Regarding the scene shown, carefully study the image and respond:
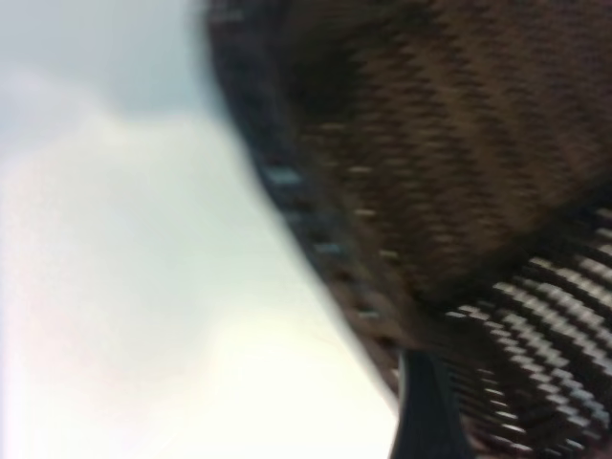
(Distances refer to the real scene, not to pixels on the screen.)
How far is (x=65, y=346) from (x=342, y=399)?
0.157 metres

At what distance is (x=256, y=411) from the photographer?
0.285m

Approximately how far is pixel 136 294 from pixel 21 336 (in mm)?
61

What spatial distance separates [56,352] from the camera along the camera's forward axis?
0.263m

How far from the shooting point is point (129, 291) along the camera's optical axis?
26.4 cm

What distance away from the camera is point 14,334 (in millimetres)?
258

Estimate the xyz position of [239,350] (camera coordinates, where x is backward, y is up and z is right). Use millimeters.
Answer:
(-279, -75, -41)

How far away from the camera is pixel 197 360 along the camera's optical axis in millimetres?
275

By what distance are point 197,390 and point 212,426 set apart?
0.91 inches

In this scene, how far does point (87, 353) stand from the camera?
0.265 m

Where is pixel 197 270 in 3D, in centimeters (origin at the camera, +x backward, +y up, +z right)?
(-26.8, -2.9, -6.2)

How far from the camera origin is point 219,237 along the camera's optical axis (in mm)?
268

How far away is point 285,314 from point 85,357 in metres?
0.109

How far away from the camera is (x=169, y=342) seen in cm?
27.1
